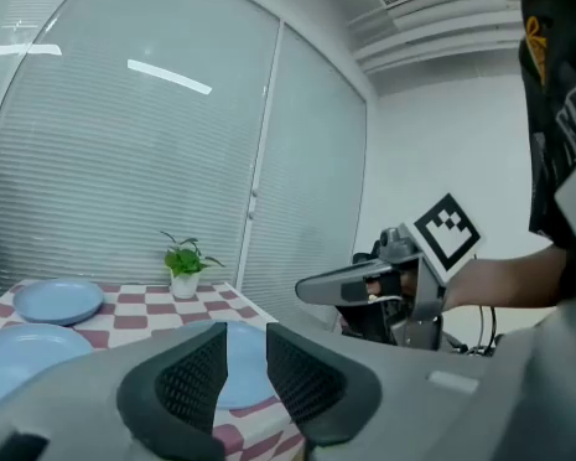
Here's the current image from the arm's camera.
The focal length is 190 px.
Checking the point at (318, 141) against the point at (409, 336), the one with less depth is the point at (409, 336).
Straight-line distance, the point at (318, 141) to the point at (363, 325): 1208 millimetres.
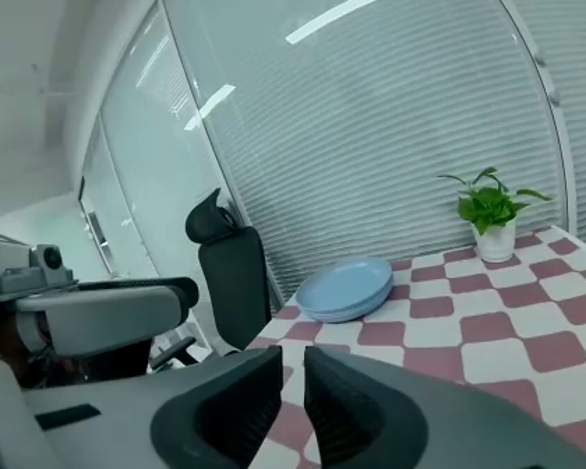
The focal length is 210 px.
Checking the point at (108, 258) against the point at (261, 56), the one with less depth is the point at (261, 56).
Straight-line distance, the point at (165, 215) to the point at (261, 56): 1001 millimetres.
